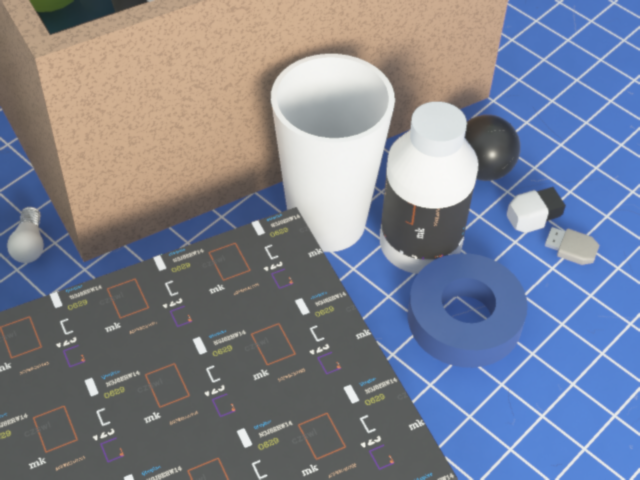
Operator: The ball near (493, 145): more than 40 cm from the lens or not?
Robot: yes
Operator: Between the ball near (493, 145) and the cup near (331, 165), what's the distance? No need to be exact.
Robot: ~13 cm
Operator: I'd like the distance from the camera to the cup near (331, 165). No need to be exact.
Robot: ~63 cm
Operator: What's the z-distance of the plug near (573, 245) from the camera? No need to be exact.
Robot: ~71 cm
